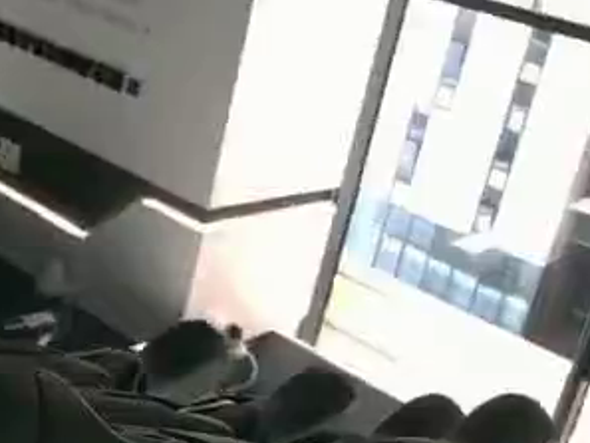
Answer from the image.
(1) Depth estimate for the point at (376, 161), please.
Solution: The point at (376, 161) appears at a camera distance of 394 cm.
(2) The point at (102, 241) — depth?
Solution: The estimated depth of the point at (102, 241) from the camera is 343 cm.
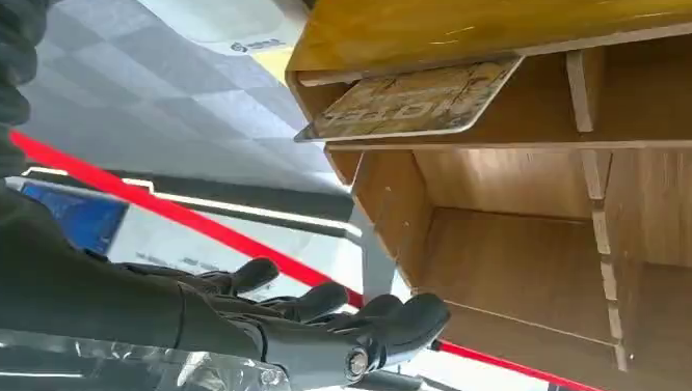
(3) Depth estimate for the point at (218, 2), please.
Solution: The point at (218, 2) appears at a camera distance of 20 cm.
(4) The point at (323, 231) — depth?
Solution: The estimated depth of the point at (323, 231) from the camera is 325 cm.
